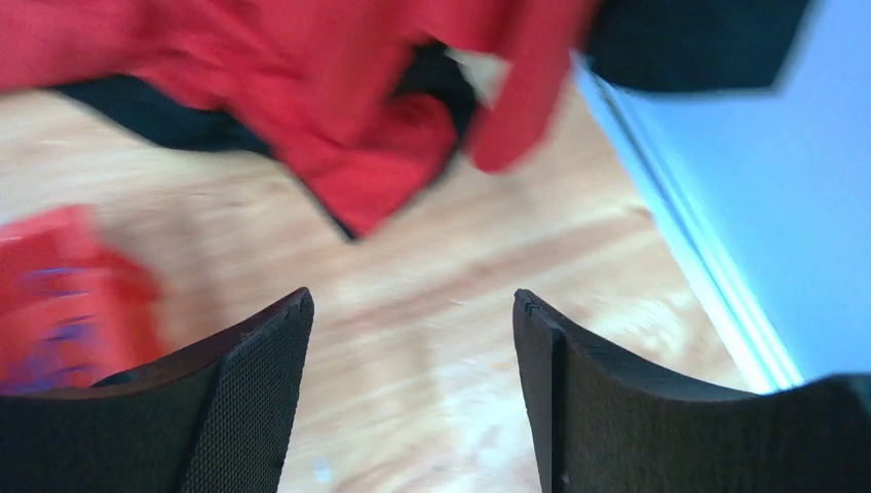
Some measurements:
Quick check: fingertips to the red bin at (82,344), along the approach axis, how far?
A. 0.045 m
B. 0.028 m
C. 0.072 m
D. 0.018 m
A. 0.045 m
